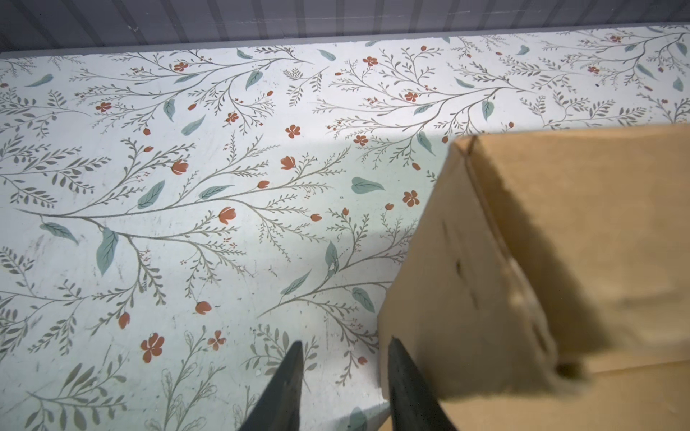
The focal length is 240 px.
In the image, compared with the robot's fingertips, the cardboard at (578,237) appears higher.
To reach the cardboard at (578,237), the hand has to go right.
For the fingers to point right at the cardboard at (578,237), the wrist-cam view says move up.
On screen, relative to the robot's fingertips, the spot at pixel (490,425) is lower.
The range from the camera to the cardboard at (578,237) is 1.9 inches.
